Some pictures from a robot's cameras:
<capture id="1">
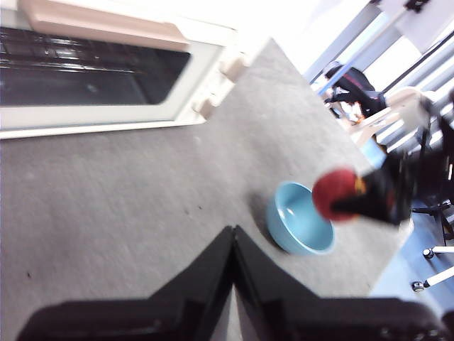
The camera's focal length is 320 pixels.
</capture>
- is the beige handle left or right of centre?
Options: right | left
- left
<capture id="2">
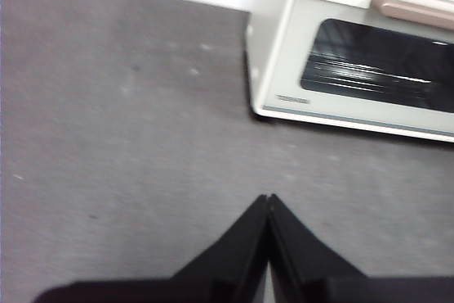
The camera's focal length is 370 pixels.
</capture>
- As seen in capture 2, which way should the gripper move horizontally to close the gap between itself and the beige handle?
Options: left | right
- right
